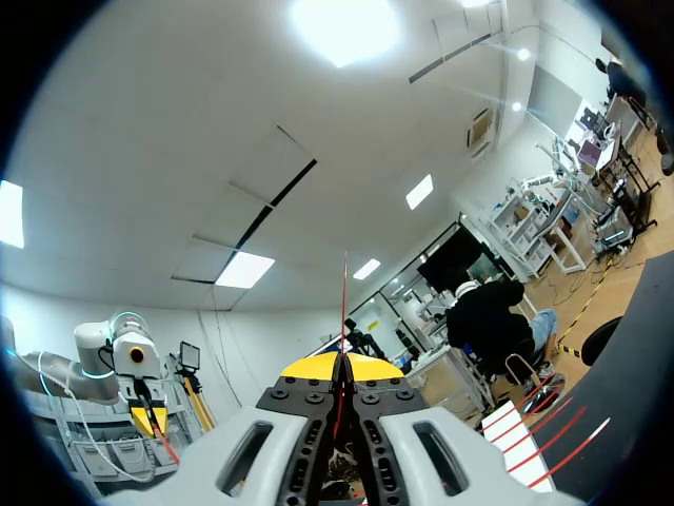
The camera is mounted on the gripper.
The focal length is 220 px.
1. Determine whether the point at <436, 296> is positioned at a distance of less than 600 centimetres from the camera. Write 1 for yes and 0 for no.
1
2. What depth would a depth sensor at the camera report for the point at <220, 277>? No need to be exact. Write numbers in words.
two hundred twenty-nine centimetres
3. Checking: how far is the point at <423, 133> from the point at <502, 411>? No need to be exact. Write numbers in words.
two hundred eighty-seven centimetres
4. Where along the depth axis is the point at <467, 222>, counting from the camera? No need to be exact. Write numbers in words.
five hundred one centimetres
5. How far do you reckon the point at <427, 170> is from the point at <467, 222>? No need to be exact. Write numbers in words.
two hundred seventy-five centimetres
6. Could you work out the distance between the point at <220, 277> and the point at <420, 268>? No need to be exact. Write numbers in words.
two hundred eighteen centimetres
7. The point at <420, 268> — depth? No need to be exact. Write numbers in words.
two hundred two centimetres
